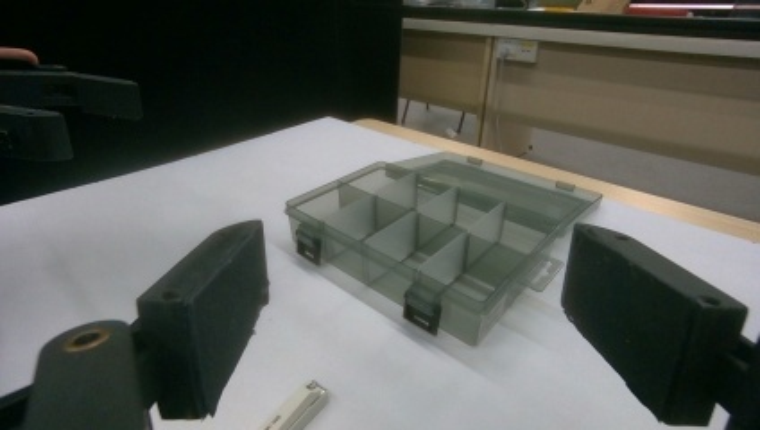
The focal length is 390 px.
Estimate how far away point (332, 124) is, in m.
0.667
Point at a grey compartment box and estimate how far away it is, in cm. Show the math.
Position in the image: (440, 224)
Edges: (298, 197), (552, 274)
Apparent size = √((552 − 298)² + (274 − 197)²) = 265 px
True size ≈ 22.7 cm
Depth = focal length × true size ÷ apparent size = 390 × 22.7 ÷ 265 = 33.4 cm
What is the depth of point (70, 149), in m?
0.203
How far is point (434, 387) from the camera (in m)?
0.231
